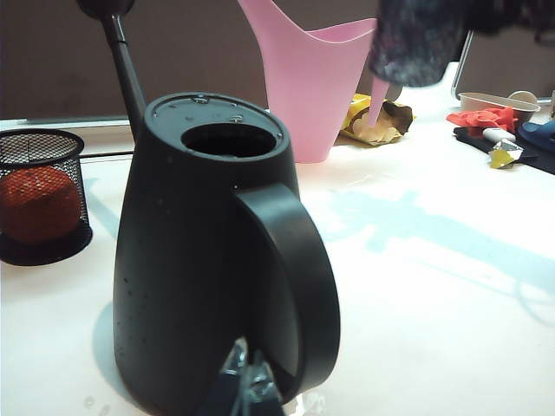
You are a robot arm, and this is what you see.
<question>What's the z-distance of the kettle at <217, 261> from the camera, in cm?</question>
<answer>19.4 cm.</answer>
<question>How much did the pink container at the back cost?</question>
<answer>Can't tell from the photo.</answer>
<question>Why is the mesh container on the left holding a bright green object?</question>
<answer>The object in the mesh container is actually reddish-orange, not green.</answer>
<question>What's the camera's distance to the cup at <415, 39>, in cm?</question>
<answer>32.2 cm.</answer>
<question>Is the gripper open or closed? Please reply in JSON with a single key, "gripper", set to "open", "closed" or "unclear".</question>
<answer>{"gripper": "unclear"}</answer>
